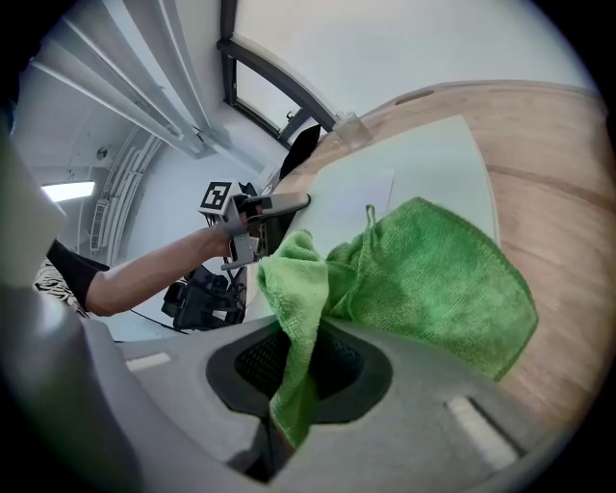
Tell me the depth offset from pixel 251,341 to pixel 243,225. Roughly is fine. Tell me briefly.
6 in farther.
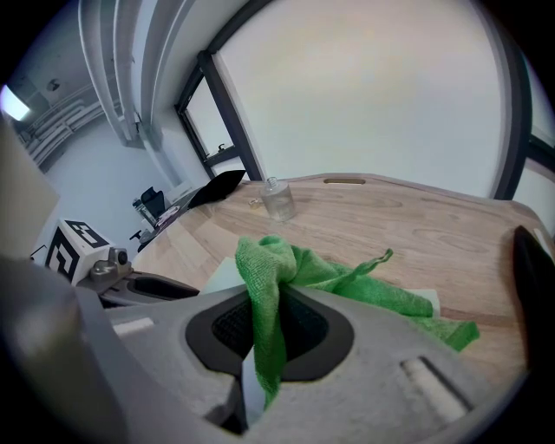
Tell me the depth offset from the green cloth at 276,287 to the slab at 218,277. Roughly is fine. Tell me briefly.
3 in farther.
